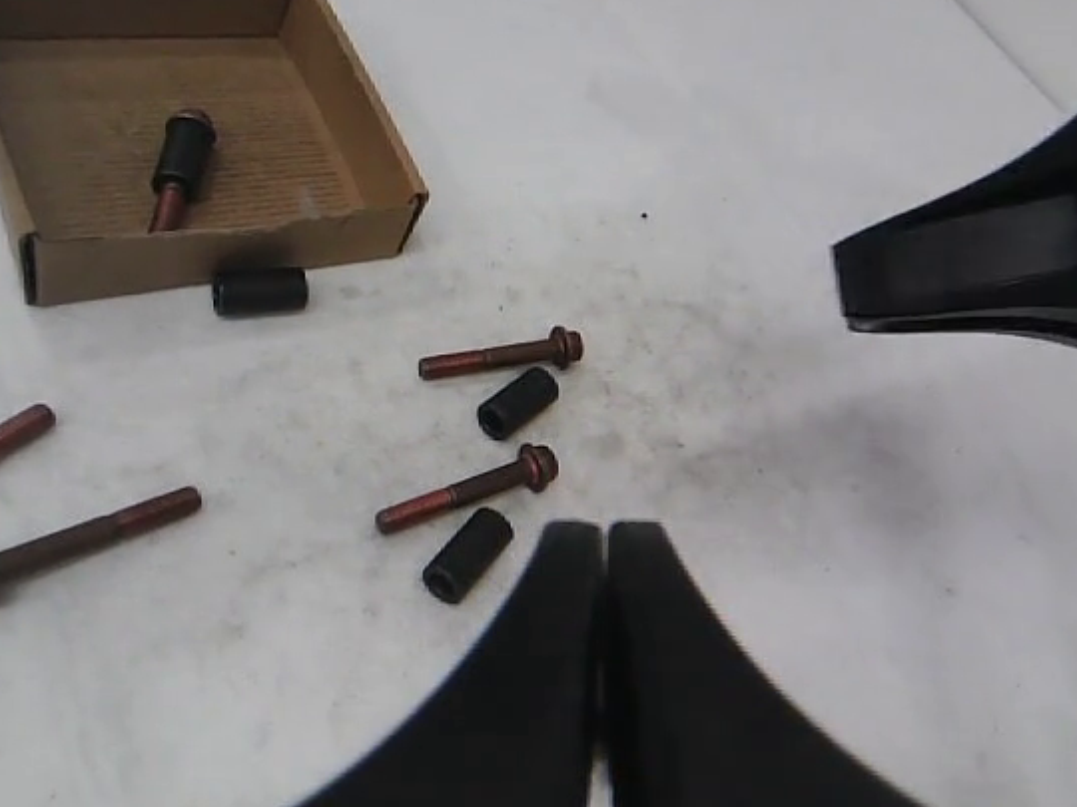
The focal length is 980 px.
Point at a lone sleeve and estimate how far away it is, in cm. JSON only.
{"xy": [262, 295], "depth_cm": 39.2}
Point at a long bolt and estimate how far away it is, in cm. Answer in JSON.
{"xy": [78, 542], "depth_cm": 31.4}
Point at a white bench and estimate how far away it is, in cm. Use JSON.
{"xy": [812, 491], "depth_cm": 45.7}
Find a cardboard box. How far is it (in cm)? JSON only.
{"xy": [224, 250], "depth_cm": 38.4}
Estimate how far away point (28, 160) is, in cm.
40.0
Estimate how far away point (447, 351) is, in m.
0.426
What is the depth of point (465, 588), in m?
0.352
